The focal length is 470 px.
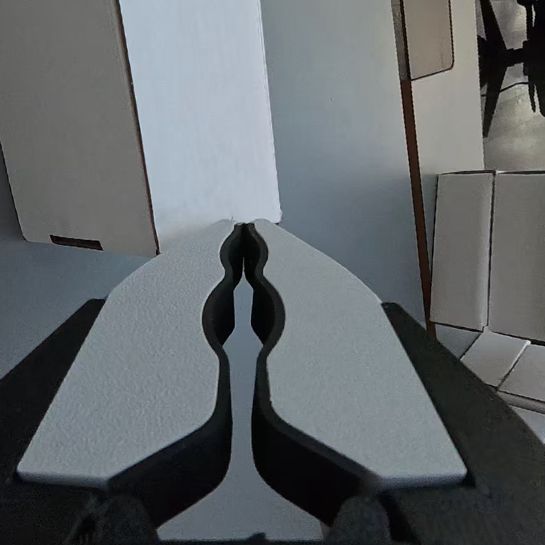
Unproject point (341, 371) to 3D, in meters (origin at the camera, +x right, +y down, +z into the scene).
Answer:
(0.011, 0.016, 0.081)

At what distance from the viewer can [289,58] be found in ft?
1.004

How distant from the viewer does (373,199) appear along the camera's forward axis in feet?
1.316

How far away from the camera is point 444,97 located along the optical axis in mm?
476

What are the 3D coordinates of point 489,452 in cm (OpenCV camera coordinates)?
(3.1, 2.5, 7.0)

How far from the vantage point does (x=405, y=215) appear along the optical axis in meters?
0.443

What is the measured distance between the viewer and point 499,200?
17.57 inches

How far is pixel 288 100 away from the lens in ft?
1.019

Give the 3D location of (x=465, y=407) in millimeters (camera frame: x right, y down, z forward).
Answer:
(30, 21, 77)

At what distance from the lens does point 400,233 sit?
0.439 metres

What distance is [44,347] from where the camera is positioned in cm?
8.2

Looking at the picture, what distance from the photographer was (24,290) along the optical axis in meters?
0.200
